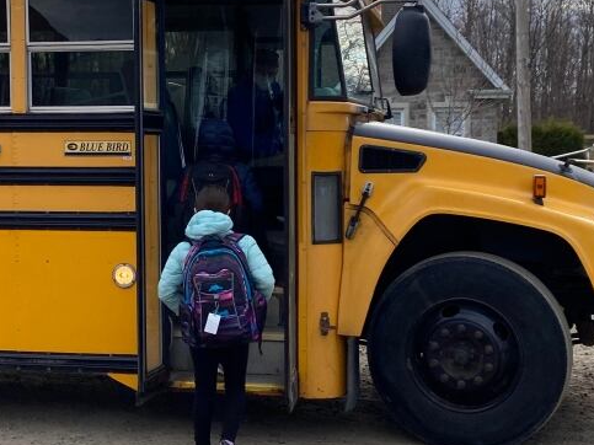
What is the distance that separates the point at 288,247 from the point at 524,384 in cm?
135

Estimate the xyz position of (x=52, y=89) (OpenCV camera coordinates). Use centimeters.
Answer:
(-129, -70, 502)

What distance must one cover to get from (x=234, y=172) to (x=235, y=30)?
0.84m

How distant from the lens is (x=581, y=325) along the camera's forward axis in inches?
225

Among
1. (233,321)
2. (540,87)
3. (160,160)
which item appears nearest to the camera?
(233,321)

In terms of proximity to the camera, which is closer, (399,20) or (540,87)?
(399,20)

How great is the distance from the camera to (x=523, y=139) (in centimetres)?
1520

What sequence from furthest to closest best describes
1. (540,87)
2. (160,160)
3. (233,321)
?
1. (540,87)
2. (160,160)
3. (233,321)

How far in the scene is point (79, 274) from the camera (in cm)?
506

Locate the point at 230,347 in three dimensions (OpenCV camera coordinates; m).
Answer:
(-0.31, 0.58, 4.48)

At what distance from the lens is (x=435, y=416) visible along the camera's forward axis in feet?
16.3

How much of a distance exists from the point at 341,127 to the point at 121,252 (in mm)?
1318

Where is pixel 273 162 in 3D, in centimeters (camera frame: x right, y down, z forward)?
(-14, -35, 558)

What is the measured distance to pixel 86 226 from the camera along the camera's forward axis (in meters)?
5.03

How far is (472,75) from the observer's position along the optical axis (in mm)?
24971

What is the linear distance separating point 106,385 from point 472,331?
265 cm

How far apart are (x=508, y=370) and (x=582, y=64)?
1842 inches

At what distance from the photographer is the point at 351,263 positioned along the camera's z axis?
493 centimetres

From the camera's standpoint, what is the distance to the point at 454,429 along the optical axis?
4.94 meters

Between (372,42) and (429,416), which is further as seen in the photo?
(372,42)

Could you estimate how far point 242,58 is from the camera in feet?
18.1

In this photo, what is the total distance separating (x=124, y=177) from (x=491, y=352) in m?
2.06

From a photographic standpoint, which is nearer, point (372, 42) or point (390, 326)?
point (390, 326)
